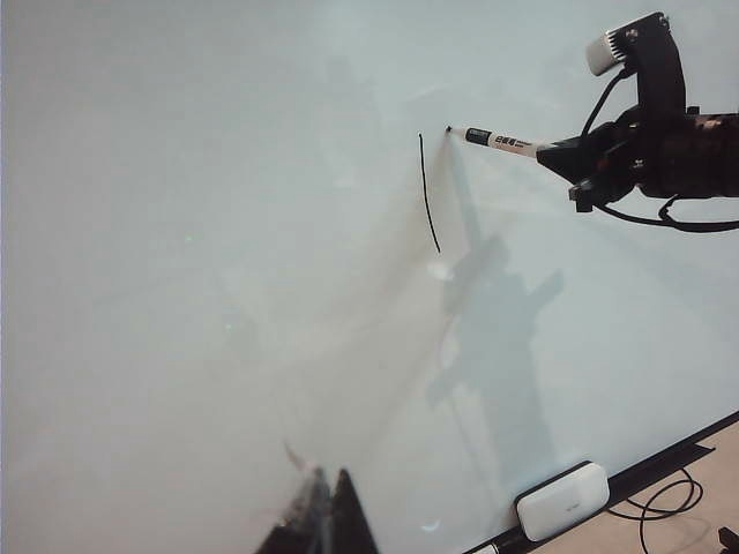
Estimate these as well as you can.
Teleop here, how wide is the white rounded box @ (562,500) so I can set the jaws, in inches?
about 2.6 inches
Seen from the camera, which is farther off, the white rounded box @ (562,500) or the whiteboard @ (174,231)?
the white rounded box
What's the length of the vector from the white rounded box @ (562,500) to the marker pen @ (497,141), in inches?
about 18.3 inches
